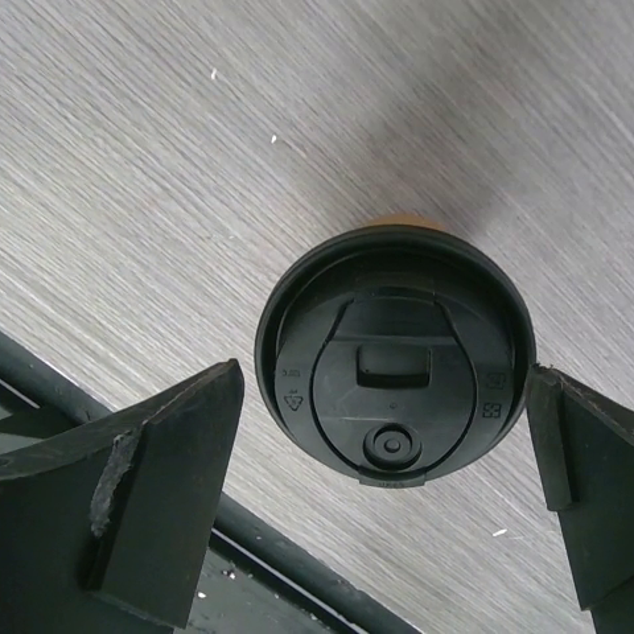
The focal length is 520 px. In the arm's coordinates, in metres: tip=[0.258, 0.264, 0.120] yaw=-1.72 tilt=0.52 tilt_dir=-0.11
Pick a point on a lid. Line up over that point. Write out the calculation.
Lid: pixel (396, 350)
Going straight down, the gripper lands at: (384, 378)
Error right in the image ≈ 0.003 m
Error up in the image ≈ 0.009 m
Image right, in the arm's axes = (cos(yaw), sin(yaw)) = (cos(-1.72), sin(-1.72)) = (-0.149, -0.989)
Image up, in the arm's axes = (-sin(yaw), cos(yaw)) = (0.989, -0.149)
Move = error right · image right + error up · image up = 0.003 · (-0.149, -0.989) + 0.009 · (0.989, -0.149) = (0.008, -0.004) m
New position = tip + move = (0.258, 0.264) + (0.008, -0.004) = (0.266, 0.260) m
Distance to move = √(0.008² + (-0.004)²) = 0.009 m
Lined up to begin with (within 0.02 m)? 0.009 < 0.02, so yes
